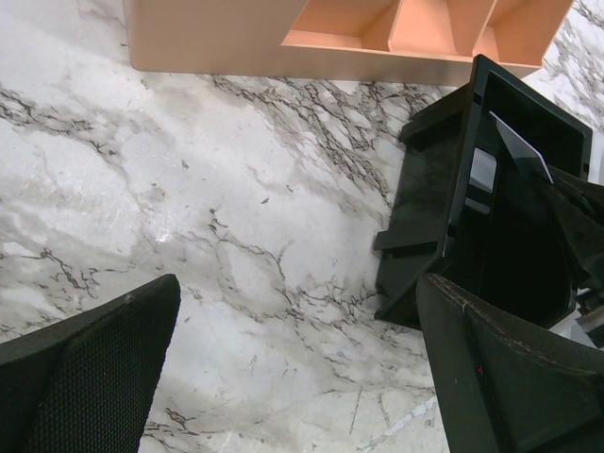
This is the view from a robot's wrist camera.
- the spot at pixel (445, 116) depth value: 11 in
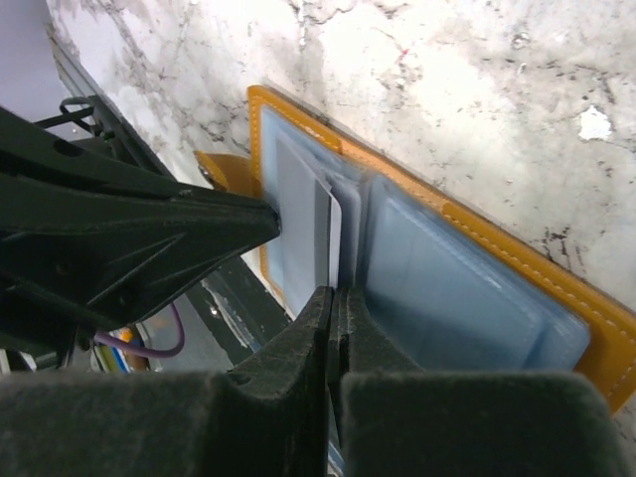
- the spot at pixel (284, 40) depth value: 6 in
